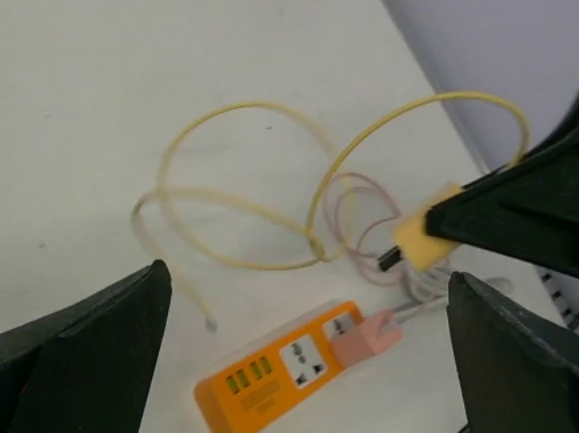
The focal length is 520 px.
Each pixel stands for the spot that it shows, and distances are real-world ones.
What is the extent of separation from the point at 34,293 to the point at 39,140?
0.121 m

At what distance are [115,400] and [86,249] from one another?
0.294 m

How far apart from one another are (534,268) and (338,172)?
14.85 inches

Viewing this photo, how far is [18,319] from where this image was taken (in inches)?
13.55

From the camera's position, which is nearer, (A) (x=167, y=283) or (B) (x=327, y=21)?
(A) (x=167, y=283)

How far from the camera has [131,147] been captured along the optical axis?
17.65 inches

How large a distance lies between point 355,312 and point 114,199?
22.3cm

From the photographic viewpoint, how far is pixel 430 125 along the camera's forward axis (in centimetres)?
73.9

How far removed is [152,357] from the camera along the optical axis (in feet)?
0.456

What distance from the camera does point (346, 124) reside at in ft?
2.063

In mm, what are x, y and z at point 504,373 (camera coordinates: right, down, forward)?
(42, 31, 99)

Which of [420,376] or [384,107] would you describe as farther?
[384,107]

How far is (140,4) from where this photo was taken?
1.729 ft

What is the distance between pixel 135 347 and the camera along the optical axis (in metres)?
0.126

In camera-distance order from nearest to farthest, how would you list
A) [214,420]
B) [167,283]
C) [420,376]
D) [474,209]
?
[167,283] < [474,209] < [214,420] < [420,376]

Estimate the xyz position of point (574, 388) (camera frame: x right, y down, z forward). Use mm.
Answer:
(41, 25, 71)

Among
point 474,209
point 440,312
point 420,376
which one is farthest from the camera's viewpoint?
point 440,312

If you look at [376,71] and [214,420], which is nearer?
[214,420]

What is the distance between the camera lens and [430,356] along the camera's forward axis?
0.532 m

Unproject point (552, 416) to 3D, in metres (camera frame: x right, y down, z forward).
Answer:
(0.041, 0.031, 0.078)

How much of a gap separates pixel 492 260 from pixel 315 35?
1.237 ft

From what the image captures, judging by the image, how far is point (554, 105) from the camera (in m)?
0.740

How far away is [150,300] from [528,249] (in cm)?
17.4
